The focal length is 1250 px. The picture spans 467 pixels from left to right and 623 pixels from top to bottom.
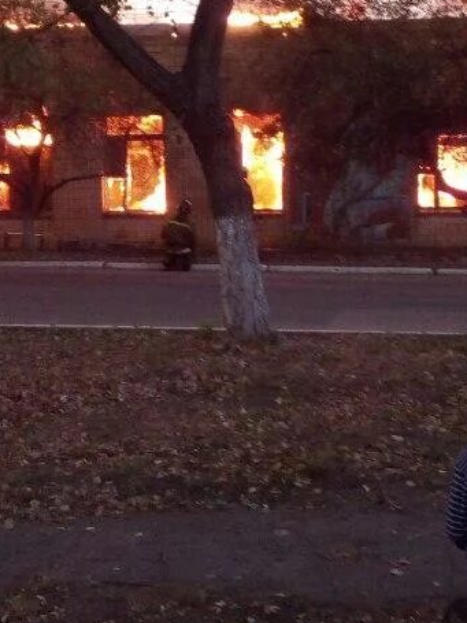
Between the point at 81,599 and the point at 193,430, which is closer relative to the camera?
the point at 81,599

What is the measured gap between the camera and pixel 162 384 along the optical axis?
946 cm

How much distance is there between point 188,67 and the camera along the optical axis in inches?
433

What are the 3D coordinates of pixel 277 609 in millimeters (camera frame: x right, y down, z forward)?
(188, 1262, 5353)

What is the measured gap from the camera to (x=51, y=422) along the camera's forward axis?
8.65 m

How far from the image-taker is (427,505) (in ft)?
22.8

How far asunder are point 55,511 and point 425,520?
2014mm

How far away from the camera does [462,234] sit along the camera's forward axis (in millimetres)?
25715

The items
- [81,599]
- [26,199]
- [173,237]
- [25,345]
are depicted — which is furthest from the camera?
[26,199]

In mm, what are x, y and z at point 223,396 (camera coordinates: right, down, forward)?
(-67, 613, 9125)

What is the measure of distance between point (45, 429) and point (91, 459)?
80 centimetres

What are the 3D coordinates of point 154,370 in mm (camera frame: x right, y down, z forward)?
(-615, 456, 9834)

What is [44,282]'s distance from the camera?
19.6 metres

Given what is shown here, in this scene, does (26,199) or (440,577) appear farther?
(26,199)

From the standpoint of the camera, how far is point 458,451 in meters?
7.89

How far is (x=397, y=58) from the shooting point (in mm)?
20294

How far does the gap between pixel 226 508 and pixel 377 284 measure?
12.5 metres

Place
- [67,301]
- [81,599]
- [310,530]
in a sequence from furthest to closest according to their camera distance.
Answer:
[67,301] > [310,530] > [81,599]

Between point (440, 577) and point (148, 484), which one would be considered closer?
point (440, 577)

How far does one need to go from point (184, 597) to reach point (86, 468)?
2255 millimetres

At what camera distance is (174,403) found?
8.98m

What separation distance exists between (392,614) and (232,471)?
7.56ft

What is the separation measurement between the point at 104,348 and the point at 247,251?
1497 mm
